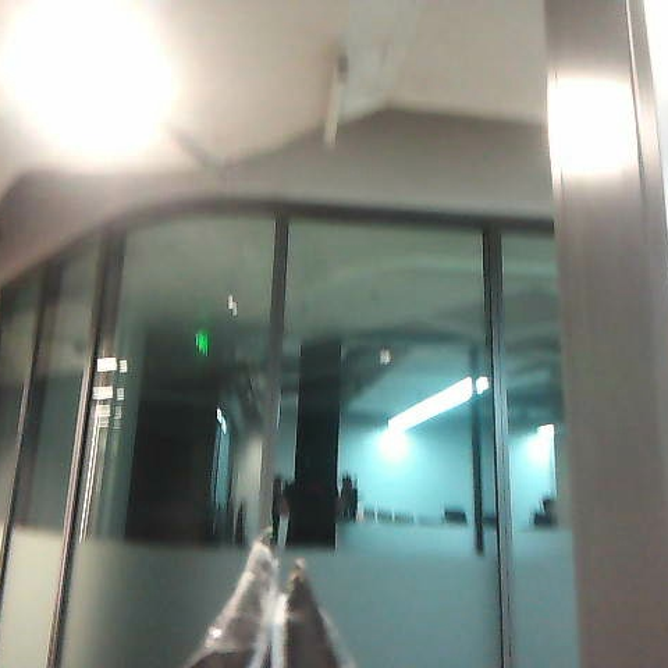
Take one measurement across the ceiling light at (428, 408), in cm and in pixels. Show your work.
Physical size: about 42.0 cm
Endpoints: (389, 428), (472, 386)
Size in pixels = sqrt((472 - 389)^2 + (428 - 386)^2) = 93 px
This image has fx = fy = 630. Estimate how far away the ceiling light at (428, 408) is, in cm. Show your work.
Depth = focal length * physical size / size in pixels = 630 * 42.0 / 93 = 284.5 cm
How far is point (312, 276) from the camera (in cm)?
285.6
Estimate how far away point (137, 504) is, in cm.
269.7
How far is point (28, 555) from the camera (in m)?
2.935
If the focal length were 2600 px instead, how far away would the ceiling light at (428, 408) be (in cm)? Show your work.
Depth = focal length * physical size / size in pixels = 2600 * 42.0 / 93 = 1174.2 cm
